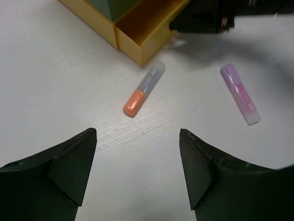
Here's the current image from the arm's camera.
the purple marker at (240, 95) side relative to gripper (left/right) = right
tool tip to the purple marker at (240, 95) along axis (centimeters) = 15.0
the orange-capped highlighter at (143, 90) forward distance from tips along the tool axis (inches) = 6.0
